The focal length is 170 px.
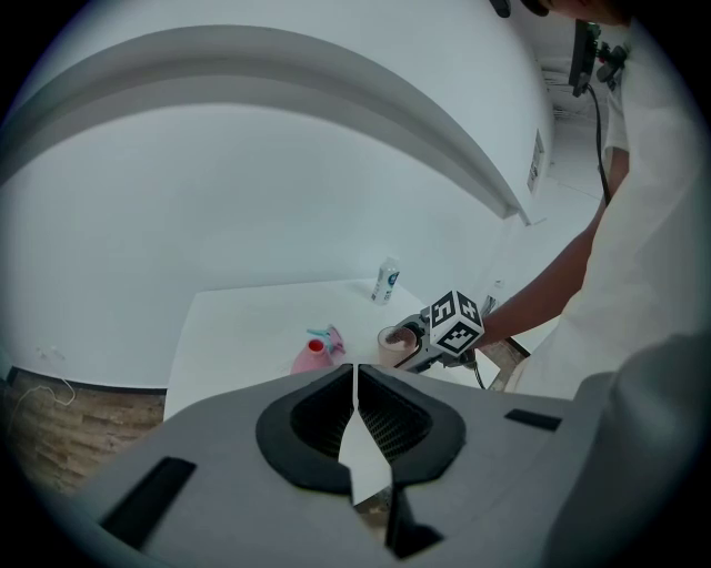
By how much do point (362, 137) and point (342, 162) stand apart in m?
0.12

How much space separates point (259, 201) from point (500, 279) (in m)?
2.42

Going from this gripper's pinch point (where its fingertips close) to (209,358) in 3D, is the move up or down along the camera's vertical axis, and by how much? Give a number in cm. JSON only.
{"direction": "down", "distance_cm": 11.5}

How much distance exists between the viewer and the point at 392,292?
2.349ft

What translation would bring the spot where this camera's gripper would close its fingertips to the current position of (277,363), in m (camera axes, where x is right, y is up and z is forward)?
(-0.186, -0.124, 0.223)

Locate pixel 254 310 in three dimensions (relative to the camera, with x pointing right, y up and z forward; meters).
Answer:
(-0.306, -0.078, 0.455)

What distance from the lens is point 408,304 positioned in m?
0.65

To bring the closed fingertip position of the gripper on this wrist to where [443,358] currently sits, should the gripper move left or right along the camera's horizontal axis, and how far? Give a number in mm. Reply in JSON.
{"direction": "right", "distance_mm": 149}

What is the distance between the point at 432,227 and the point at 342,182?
570mm

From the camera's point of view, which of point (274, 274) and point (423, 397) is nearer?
point (423, 397)

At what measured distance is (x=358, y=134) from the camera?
47.0 cm

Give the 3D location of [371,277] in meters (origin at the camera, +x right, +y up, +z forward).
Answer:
(0.073, 0.032, 0.817)

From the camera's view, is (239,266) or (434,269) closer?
(239,266)

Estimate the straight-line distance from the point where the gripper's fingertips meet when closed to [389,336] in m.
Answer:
0.26

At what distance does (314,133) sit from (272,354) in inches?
25.61

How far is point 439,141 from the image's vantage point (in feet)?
1.96

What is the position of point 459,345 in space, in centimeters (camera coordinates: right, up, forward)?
(16.3, -9.8, 23.4)

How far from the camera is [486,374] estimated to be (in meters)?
0.39

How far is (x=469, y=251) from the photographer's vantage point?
3.877 feet

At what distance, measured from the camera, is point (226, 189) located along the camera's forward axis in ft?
1.27

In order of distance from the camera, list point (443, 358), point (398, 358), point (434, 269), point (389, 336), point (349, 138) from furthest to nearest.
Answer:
point (434, 269)
point (349, 138)
point (389, 336)
point (398, 358)
point (443, 358)

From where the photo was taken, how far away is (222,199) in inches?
15.58

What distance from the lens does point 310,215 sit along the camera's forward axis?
0.55 metres

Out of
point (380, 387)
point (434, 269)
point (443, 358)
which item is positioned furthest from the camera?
point (434, 269)

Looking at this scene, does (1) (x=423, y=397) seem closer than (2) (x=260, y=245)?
Yes

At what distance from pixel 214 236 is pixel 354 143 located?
56.7 centimetres

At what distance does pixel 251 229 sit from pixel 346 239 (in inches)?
13.82
